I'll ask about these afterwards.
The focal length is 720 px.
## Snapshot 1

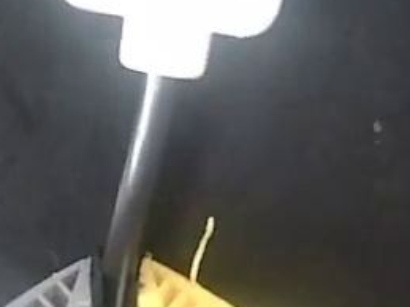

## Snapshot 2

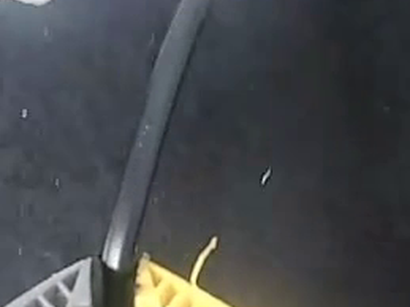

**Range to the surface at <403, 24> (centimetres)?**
Approximately 16.2 centimeters.

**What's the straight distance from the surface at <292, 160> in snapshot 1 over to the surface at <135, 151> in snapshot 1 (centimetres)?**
approx 2.4 centimeters

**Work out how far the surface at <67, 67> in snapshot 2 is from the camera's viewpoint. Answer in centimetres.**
It's about 17.7 centimeters away.

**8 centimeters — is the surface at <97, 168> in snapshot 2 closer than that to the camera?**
No.

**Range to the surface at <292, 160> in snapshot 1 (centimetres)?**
The camera is 11.2 centimeters from the surface at <292, 160> in snapshot 1.

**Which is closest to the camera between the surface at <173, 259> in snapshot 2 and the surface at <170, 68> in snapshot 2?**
The closer one is the surface at <170, 68> in snapshot 2.

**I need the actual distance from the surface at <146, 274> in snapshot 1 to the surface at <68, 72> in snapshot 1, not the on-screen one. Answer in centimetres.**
The distance is about 3.4 centimeters.

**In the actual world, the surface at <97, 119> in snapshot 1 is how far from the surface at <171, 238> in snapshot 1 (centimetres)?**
That's roughly 2.3 centimeters.

